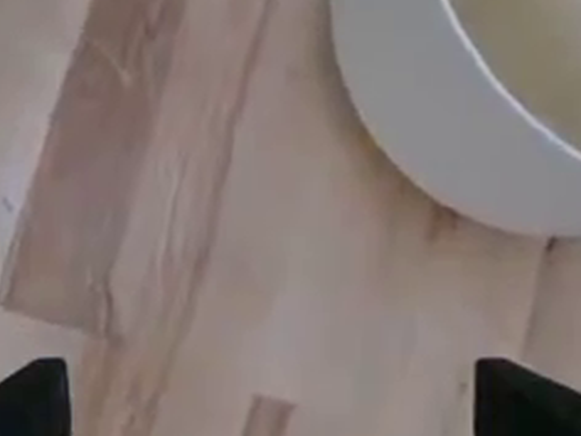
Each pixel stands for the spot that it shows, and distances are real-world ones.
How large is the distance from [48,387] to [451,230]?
0.212 meters

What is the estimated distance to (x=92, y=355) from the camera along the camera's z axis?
0.250 metres

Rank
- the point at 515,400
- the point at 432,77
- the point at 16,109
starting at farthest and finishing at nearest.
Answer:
1. the point at 16,109
2. the point at 432,77
3. the point at 515,400

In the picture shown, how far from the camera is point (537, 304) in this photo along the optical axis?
0.290m

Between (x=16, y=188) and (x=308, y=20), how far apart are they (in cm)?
11.8

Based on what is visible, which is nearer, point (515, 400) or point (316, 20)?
point (515, 400)

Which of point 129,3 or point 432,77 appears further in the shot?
point 129,3

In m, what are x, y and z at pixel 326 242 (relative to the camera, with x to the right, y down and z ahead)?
(0.011, 0.009, 0.275)

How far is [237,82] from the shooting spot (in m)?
0.277

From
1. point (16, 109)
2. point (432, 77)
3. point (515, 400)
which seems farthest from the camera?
point (16, 109)

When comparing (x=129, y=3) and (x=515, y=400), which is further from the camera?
(x=129, y=3)

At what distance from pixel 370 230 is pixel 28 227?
11.5 cm

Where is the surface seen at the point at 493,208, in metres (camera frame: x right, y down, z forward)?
(0.058, -0.003, 0.239)

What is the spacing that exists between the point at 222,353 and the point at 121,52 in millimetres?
106

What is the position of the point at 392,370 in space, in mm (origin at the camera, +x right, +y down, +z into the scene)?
(34, 52, 273)

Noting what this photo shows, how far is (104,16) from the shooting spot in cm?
26.9

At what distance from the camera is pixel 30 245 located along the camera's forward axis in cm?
25.0

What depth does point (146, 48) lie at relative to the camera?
0.888 ft

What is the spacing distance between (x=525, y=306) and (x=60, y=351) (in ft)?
0.529

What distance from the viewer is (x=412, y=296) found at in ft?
0.916

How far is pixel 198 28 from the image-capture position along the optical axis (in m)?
0.277

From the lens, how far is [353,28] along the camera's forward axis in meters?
0.241
